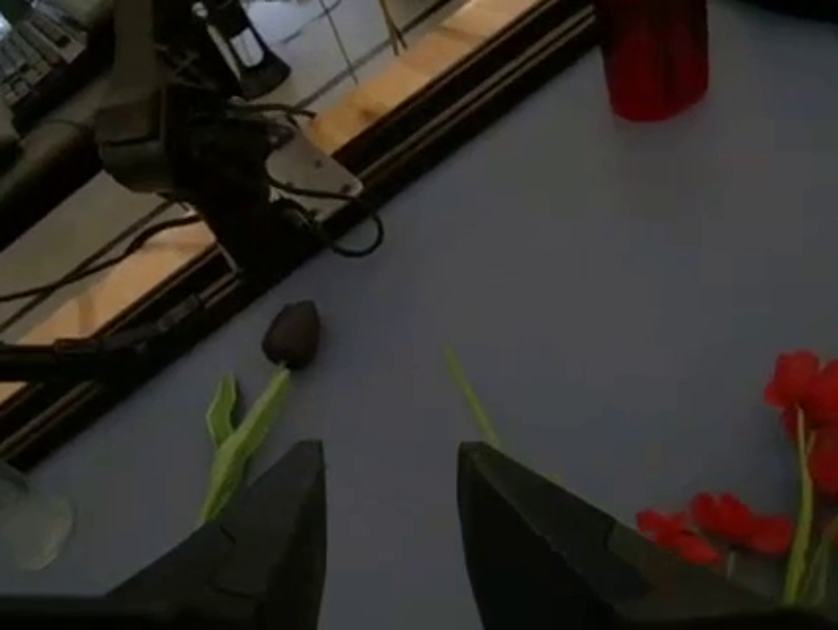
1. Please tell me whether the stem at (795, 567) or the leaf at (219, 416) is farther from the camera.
The leaf.
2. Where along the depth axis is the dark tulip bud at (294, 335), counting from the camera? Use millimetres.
405 mm.
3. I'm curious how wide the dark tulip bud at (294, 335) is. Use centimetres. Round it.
3 cm.
